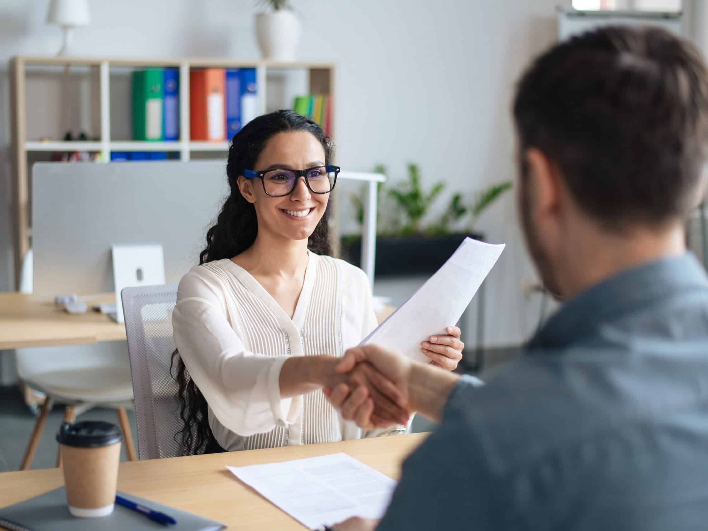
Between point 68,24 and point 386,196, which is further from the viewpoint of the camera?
point 386,196

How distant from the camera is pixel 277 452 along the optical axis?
4.73 feet

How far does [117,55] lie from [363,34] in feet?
4.53

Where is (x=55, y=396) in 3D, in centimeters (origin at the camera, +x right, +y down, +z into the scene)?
(-100, 44, 277)

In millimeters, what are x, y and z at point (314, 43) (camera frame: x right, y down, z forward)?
(-219, -1237, 4646)

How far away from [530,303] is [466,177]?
0.91 metres

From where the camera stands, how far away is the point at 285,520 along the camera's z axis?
1.16 meters

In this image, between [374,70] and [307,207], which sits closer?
[307,207]

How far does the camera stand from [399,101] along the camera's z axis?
4.88 meters

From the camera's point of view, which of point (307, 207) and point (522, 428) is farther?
point (307, 207)

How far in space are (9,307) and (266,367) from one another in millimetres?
1660

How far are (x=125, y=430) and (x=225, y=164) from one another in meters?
1.02

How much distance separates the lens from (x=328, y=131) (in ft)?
14.1

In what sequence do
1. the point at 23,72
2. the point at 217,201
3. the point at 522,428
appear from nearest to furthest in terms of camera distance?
1. the point at 522,428
2. the point at 217,201
3. the point at 23,72

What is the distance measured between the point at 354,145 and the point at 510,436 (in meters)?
4.24

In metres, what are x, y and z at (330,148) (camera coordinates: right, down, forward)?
(-0.05, -0.27, 1.94)

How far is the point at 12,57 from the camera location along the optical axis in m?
4.01

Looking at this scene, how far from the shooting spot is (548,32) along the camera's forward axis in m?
5.14

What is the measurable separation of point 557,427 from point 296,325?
1139 millimetres

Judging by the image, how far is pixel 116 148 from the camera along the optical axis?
4099mm

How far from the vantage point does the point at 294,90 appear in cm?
464

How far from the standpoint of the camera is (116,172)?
2.43 metres

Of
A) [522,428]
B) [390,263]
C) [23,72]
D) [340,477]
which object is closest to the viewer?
[522,428]
